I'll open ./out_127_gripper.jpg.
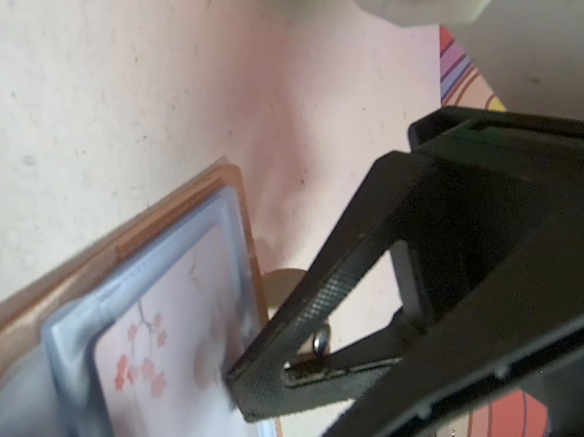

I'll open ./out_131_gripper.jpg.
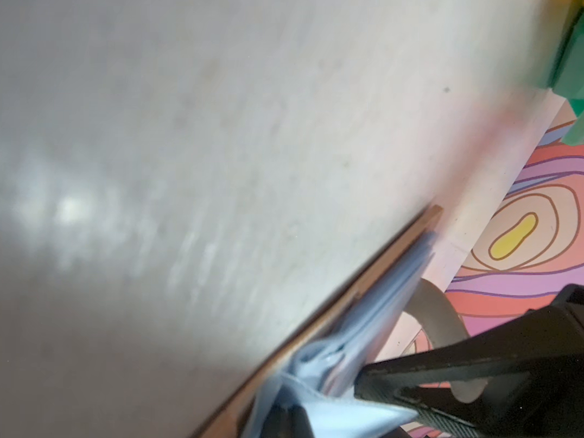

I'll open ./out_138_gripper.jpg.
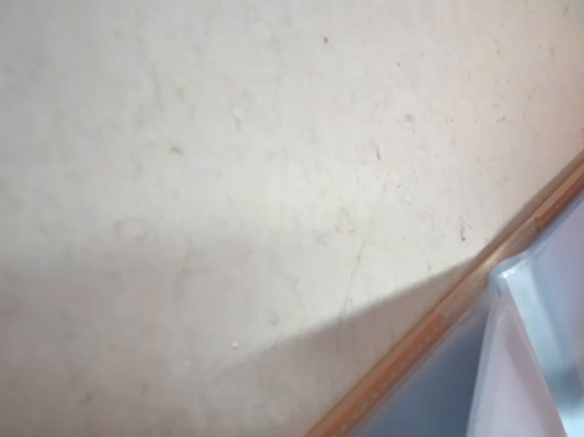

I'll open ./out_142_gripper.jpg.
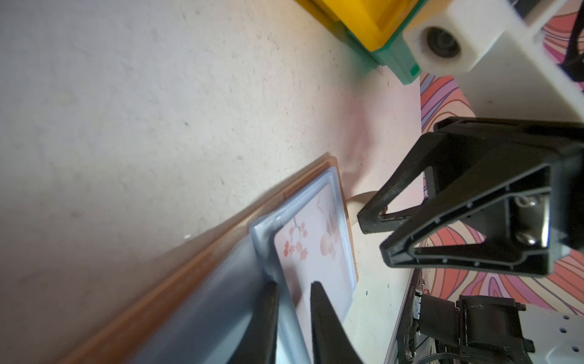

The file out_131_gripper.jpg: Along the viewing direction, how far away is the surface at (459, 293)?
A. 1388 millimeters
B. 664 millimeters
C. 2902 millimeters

B

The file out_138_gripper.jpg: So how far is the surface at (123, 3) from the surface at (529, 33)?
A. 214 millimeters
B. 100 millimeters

B

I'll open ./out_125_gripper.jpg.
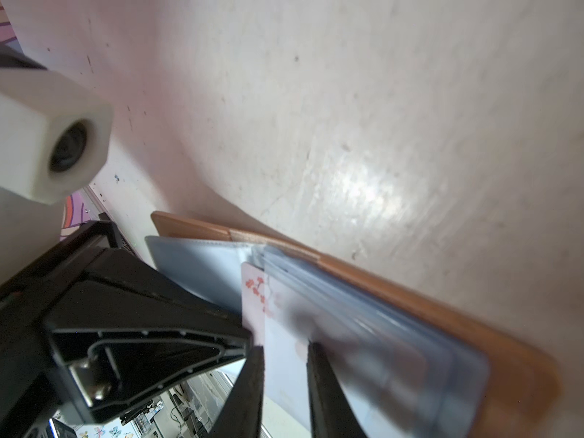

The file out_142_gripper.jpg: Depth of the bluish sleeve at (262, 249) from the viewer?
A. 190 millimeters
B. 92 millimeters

B

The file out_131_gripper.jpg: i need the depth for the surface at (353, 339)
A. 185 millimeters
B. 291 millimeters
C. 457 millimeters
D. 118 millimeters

D

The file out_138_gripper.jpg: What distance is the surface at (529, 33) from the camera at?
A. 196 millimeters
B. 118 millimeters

B

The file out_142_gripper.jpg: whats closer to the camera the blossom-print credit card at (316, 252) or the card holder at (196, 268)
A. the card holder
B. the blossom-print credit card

A

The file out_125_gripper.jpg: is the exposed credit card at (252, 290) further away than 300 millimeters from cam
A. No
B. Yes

A

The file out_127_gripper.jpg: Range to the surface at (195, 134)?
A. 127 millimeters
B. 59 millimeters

A

